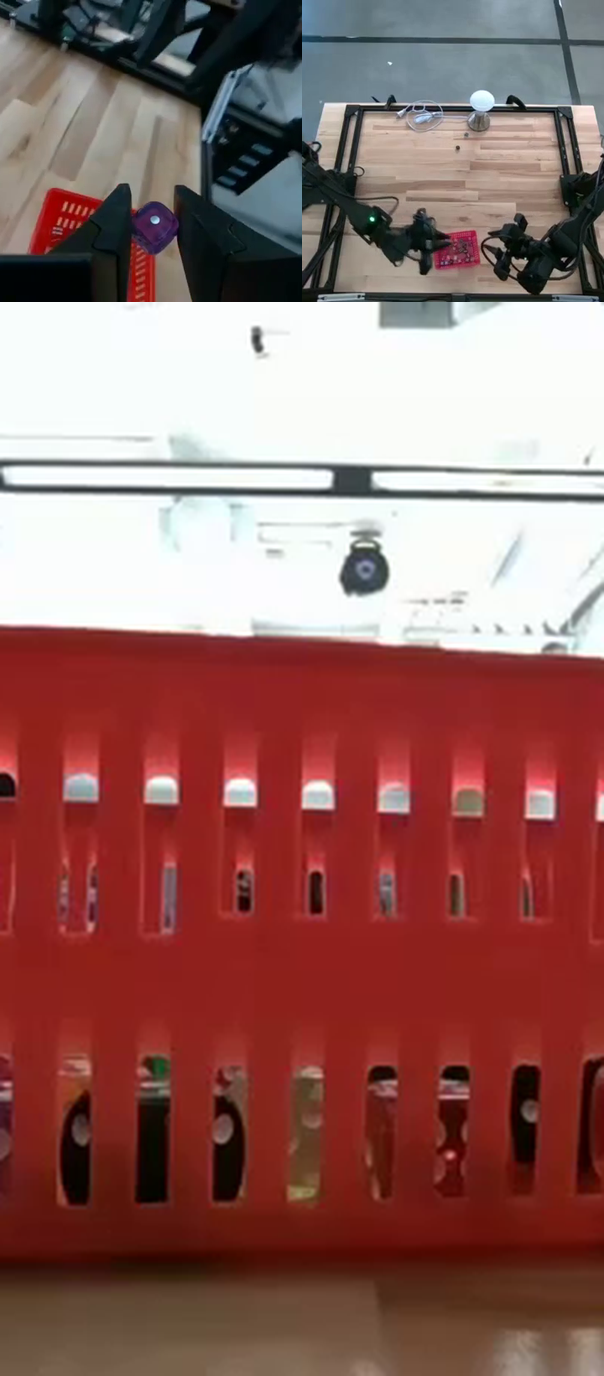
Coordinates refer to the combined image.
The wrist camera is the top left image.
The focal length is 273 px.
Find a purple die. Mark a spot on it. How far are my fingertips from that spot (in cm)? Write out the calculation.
Where the fingertips would meet: at (150, 200), depth: about 11.0 cm
Purple die: at (154, 228), depth: about 9.2 cm
Forward = object depth - fingertip depth = 9.2 - 11.0 = -1.8 cm
Right of the fingertips: about 0.0 cm
Down from the fingertips: about 0.6 cm
Total distance = sqrt(forward^2 + right^2 + down^2) = sqrt((-1.8)^2 + 0.0^2 + 0.6^2) = 1.9 cm
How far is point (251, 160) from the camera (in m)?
0.65
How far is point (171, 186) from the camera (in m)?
0.41
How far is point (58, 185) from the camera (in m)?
0.34
